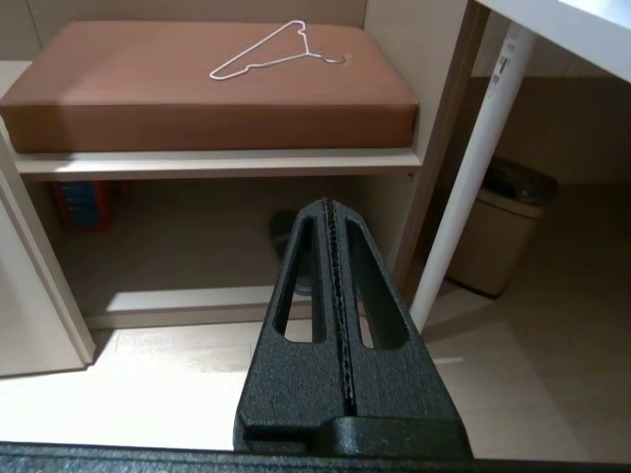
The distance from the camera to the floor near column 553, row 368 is 971 millimetres.
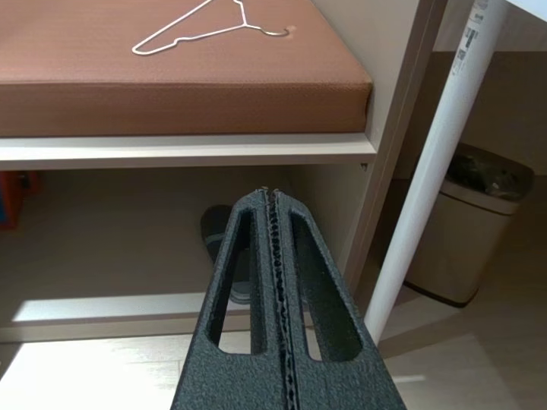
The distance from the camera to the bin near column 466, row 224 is 996 millimetres.
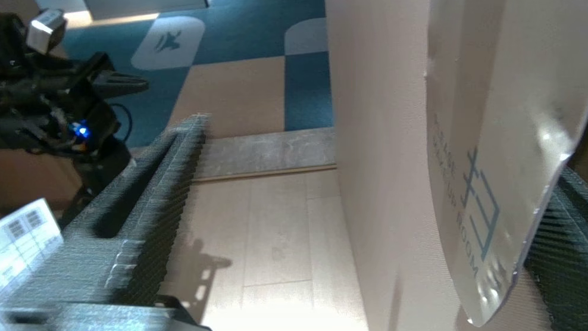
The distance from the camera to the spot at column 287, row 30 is 2399 millimetres.
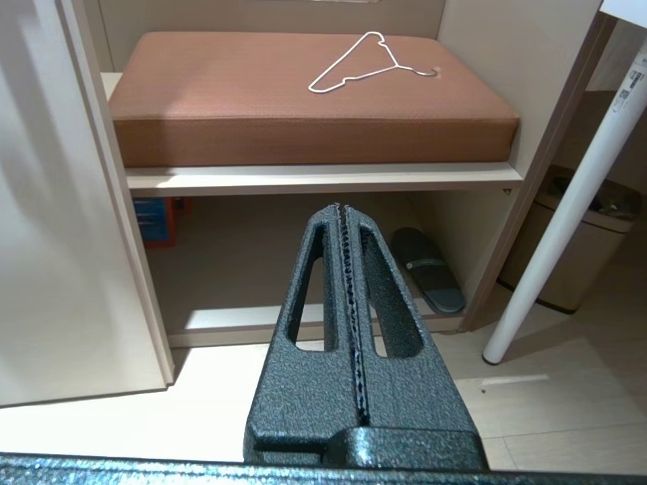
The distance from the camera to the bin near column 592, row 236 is 973 millimetres.
